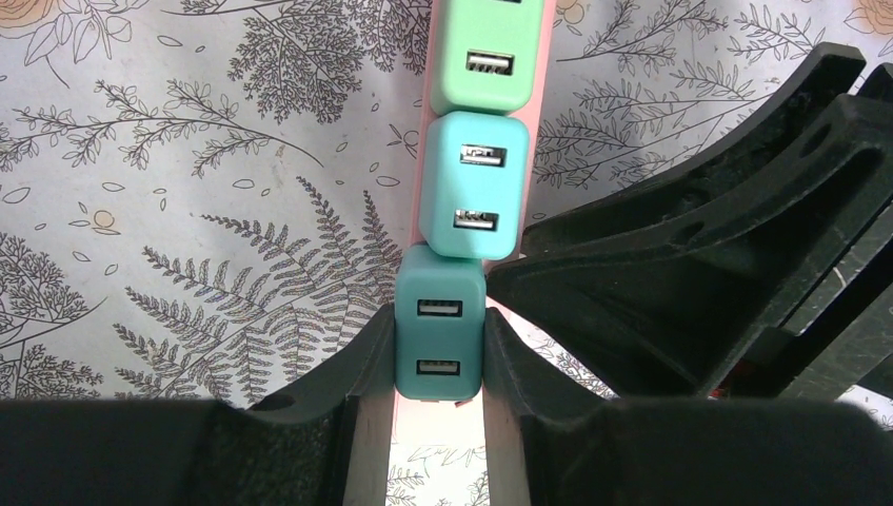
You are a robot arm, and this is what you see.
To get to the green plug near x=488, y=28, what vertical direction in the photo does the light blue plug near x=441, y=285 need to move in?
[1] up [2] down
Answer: 1
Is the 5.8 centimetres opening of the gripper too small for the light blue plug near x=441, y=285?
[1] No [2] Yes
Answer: 1
